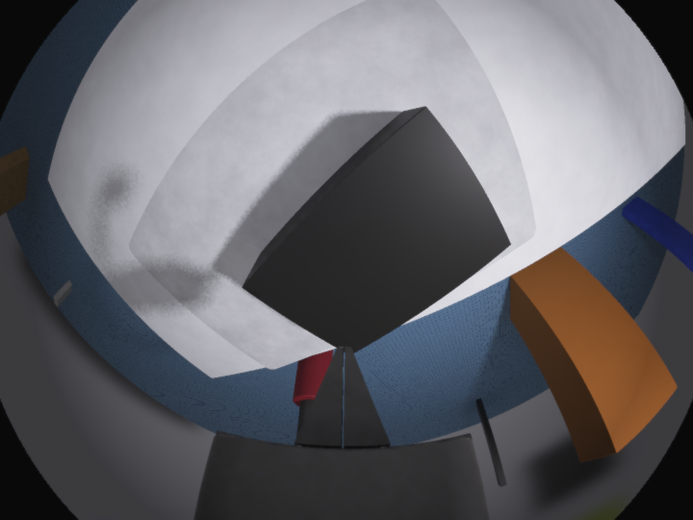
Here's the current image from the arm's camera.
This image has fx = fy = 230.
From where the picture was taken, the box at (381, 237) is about 18.3 cm away.
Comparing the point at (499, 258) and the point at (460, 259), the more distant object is the point at (499, 258).
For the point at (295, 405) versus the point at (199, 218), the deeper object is the point at (295, 405).
